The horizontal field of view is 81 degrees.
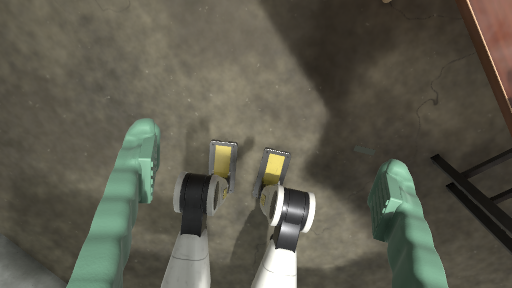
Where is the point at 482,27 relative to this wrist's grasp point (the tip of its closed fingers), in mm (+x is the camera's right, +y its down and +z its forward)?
(198, -116, 93)

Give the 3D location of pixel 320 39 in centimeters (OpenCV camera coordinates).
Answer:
(21.1, -34.2, 97.5)

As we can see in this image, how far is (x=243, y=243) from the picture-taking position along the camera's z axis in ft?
4.426

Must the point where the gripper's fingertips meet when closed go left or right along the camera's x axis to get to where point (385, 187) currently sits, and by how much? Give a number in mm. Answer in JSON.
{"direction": "right", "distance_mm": 58}

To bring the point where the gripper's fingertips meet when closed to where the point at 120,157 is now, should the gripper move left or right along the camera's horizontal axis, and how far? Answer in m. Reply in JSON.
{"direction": "left", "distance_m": 0.068}

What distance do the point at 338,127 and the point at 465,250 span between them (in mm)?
840

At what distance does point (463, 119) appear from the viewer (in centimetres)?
106.5

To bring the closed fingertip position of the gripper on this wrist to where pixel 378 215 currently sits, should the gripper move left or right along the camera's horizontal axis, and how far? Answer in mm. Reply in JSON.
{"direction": "right", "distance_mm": 53}

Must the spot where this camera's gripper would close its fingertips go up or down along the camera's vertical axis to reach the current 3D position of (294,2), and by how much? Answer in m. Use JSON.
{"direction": "up", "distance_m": 0.455}

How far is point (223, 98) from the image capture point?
1.072 meters

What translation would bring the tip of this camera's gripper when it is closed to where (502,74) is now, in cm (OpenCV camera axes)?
(22.9, -7.8, 10.9)

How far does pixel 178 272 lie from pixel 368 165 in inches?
32.38

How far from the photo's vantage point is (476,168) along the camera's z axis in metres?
0.973

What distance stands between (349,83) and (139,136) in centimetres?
97.9

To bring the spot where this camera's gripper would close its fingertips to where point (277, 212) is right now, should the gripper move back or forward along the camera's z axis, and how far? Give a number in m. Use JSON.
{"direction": "forward", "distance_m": 0.468}

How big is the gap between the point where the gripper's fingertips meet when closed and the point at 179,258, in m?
0.543

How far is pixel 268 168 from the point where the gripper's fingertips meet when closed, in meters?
0.967

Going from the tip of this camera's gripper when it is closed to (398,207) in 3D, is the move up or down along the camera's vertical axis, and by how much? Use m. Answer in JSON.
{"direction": "down", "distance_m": 0.018}

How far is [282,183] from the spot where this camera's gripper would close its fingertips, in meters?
1.020

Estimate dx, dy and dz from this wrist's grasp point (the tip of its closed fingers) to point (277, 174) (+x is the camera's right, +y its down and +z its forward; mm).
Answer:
(76, 106, 967)
